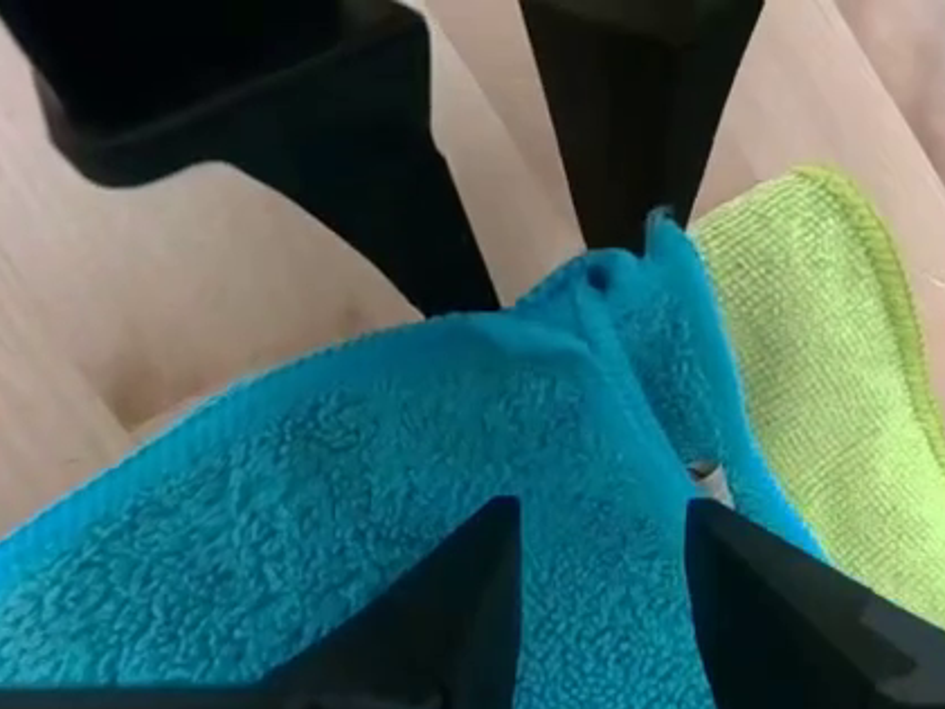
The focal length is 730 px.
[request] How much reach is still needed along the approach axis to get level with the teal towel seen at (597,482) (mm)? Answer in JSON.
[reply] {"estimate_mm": 17}
